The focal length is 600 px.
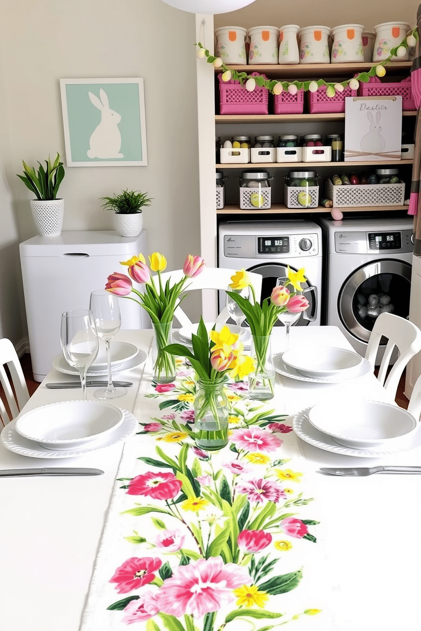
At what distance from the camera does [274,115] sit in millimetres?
3262

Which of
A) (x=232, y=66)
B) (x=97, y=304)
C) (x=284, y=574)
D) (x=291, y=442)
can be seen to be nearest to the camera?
(x=284, y=574)

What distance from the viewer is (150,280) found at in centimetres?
152

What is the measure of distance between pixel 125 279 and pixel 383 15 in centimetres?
295

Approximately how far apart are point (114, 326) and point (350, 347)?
0.76 metres

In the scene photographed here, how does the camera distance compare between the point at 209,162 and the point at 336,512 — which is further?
the point at 209,162

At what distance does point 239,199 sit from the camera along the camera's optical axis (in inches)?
137

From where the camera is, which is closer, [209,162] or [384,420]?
[384,420]

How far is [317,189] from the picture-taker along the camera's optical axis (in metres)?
3.41

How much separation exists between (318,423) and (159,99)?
116 inches

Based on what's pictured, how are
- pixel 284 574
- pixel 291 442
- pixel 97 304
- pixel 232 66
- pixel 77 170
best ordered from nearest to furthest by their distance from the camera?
pixel 284 574 < pixel 291 442 < pixel 97 304 < pixel 232 66 < pixel 77 170

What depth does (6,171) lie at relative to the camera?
3709 millimetres

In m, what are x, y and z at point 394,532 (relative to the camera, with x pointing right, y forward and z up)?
(0.27, 0.89, -0.32)

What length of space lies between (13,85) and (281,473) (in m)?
3.35

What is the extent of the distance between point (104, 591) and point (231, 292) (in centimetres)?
78

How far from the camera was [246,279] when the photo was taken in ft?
4.59

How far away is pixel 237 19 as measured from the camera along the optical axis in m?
3.54

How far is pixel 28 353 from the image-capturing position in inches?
160

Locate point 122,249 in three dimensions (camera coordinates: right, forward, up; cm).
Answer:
(-49, 333, 37)

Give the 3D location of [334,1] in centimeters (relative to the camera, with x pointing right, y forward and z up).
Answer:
(72, 352, 184)

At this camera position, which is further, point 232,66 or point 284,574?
point 232,66

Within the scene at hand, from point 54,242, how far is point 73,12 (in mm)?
1391

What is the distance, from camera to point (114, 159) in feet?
12.3
